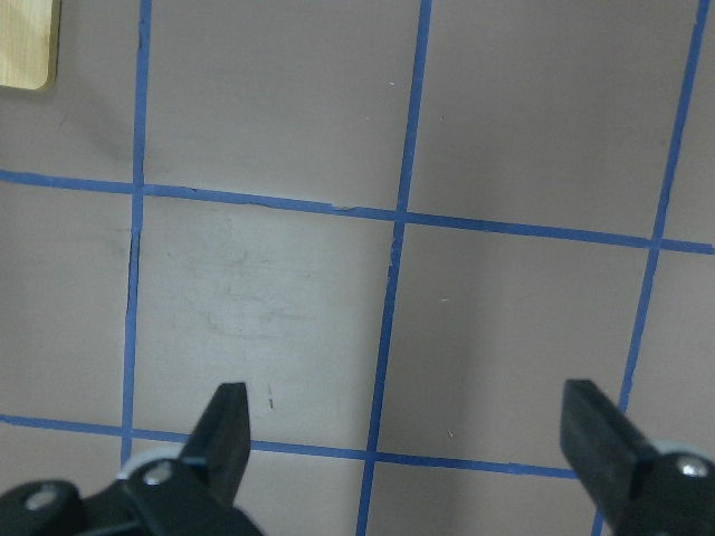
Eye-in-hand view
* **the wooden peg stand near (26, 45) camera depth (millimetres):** 439
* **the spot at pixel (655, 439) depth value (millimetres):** 510
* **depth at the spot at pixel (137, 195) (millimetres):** 467
